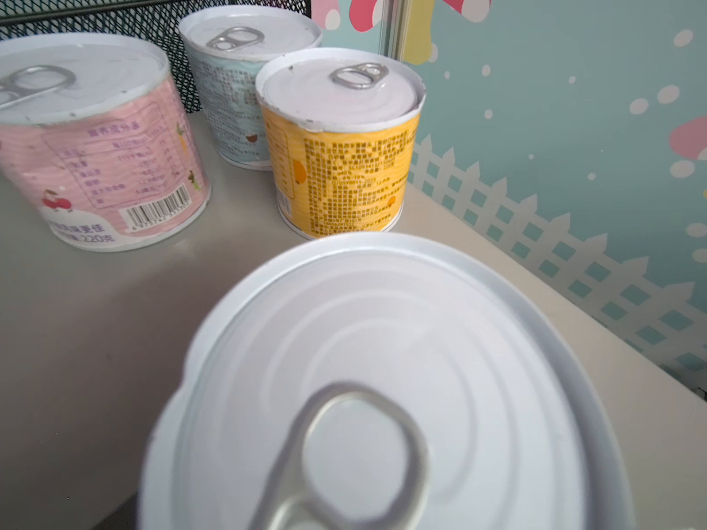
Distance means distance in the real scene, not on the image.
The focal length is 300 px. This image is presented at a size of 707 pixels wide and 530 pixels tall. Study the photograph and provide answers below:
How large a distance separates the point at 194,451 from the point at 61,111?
0.112m

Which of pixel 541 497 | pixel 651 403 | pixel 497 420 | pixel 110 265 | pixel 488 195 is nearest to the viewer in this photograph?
pixel 541 497

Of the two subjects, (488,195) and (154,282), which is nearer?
(154,282)

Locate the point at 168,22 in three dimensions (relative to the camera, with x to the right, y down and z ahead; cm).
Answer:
(-12.6, -15.6, 20.3)

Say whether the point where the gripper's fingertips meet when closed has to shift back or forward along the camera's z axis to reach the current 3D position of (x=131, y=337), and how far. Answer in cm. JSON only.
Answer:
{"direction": "forward", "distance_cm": 2.5}

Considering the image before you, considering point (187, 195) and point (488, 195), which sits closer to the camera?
point (187, 195)

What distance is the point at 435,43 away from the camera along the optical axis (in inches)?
20.42

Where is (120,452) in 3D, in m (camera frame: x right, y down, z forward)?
(-0.073, 0.055, 0.098)

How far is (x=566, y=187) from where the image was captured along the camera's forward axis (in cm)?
47.4

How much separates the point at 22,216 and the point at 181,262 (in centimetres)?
8.9

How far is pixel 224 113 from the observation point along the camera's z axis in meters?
0.168

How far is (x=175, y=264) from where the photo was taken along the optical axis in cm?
14.3

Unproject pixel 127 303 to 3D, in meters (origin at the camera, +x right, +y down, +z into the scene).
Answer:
(-0.095, 0.015, 0.129)

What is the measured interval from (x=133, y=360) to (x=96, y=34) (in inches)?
5.60

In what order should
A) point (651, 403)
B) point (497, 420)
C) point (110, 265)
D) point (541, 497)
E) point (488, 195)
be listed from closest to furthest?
point (541, 497)
point (497, 420)
point (651, 403)
point (110, 265)
point (488, 195)

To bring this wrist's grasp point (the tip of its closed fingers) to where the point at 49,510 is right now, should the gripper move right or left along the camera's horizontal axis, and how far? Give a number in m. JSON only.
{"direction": "left", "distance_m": 0.088}

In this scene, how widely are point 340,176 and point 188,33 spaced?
114 mm

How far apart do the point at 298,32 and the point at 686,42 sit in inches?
17.51

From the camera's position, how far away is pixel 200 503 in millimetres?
72

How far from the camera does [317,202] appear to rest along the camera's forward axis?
13.7cm

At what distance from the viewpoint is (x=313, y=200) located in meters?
0.137

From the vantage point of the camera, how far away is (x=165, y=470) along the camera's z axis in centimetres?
7.1

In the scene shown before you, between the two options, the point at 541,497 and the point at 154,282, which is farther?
the point at 154,282

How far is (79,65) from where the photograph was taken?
12.5cm

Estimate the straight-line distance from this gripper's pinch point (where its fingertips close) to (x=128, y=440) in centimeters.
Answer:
7.5

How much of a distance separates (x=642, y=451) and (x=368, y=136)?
0.145 m

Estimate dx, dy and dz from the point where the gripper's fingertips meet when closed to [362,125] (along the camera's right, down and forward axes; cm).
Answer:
(0.1, -9.7, 1.4)
